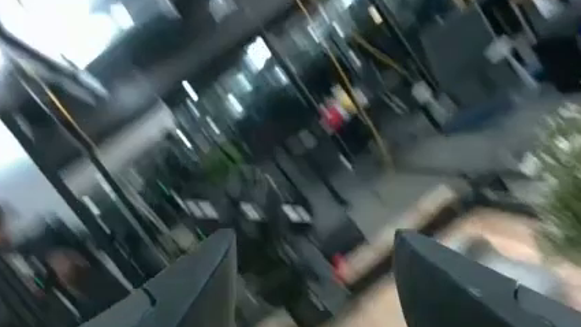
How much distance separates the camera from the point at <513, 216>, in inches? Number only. 28.3
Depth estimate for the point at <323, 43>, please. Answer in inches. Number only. 177.5
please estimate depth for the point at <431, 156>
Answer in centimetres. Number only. 426.1
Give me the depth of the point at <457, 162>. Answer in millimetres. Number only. 3683
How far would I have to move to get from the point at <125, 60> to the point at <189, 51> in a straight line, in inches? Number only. 23.9
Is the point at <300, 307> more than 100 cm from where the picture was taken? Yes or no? no
